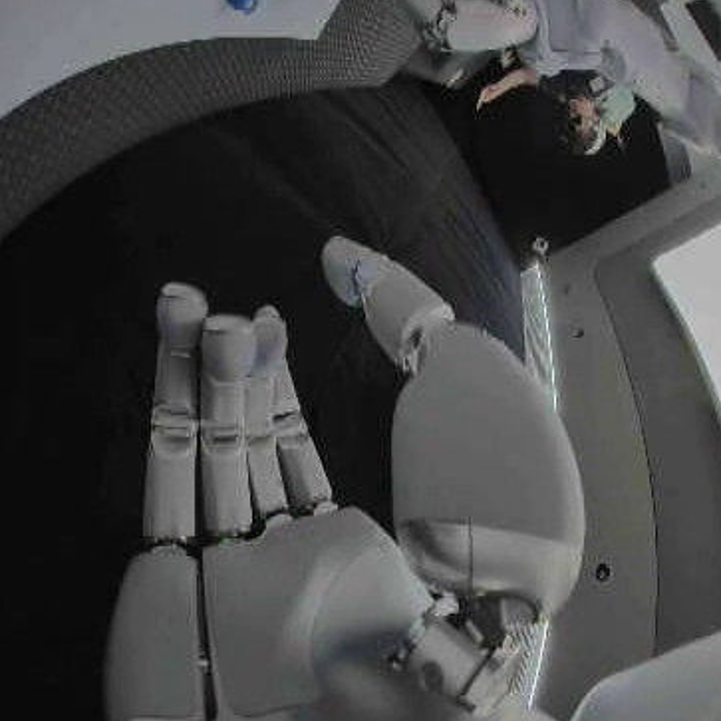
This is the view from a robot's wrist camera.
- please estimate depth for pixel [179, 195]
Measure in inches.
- Around 7.7 inches.
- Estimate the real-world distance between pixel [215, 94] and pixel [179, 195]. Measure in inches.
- Around 4.0 inches.
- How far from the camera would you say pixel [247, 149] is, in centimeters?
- Around 25.9 centimeters.
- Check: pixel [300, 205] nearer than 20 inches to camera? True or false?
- True.
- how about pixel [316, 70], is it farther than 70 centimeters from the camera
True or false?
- False.
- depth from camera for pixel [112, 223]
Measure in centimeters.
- Around 14.7 centimeters.
